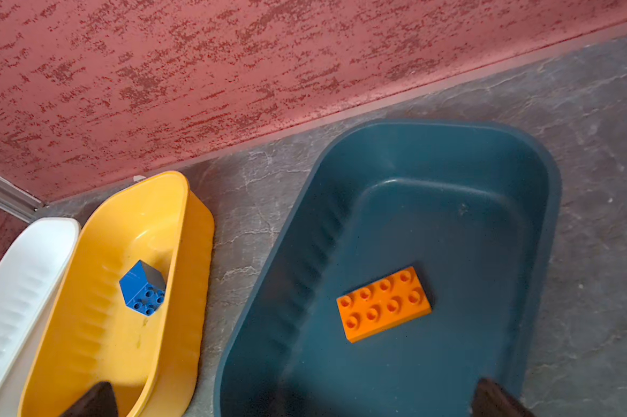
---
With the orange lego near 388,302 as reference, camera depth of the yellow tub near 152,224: farther.
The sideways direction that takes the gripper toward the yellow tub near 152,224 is left.
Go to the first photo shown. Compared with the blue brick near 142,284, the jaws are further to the right in the image.
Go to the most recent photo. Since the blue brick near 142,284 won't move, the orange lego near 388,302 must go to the left in the image to meet it.
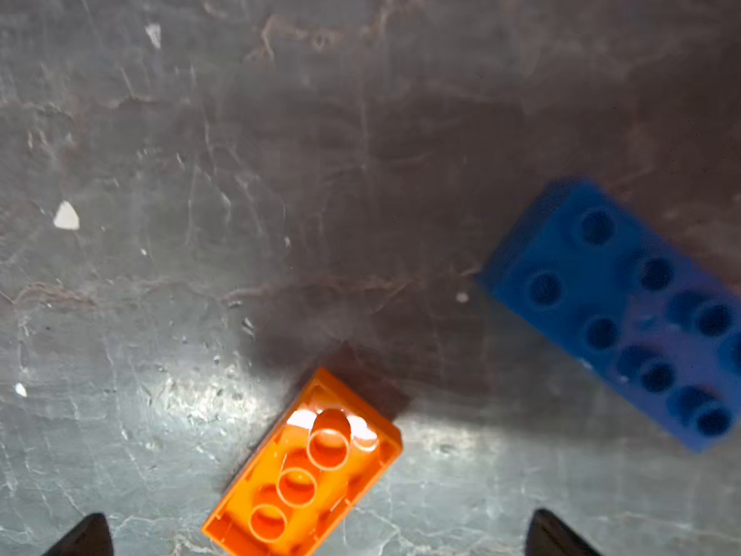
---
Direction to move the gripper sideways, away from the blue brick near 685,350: left.
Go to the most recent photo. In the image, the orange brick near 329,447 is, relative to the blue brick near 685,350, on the left.
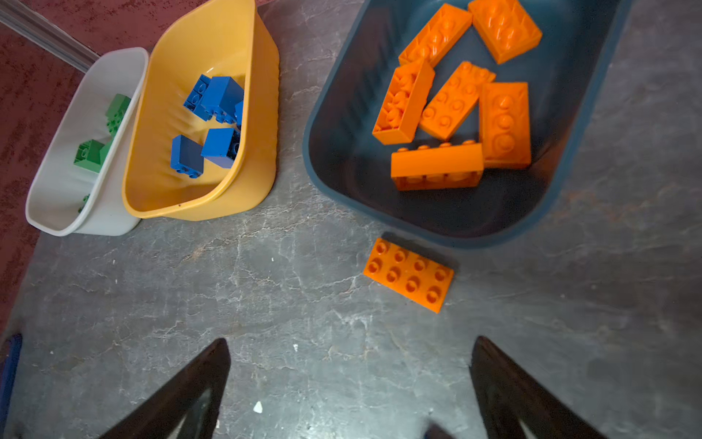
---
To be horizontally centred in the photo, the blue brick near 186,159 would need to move right.
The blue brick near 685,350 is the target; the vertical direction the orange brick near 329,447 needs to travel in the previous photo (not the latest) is up.
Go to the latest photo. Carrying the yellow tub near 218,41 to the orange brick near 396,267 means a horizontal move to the right in the frame.
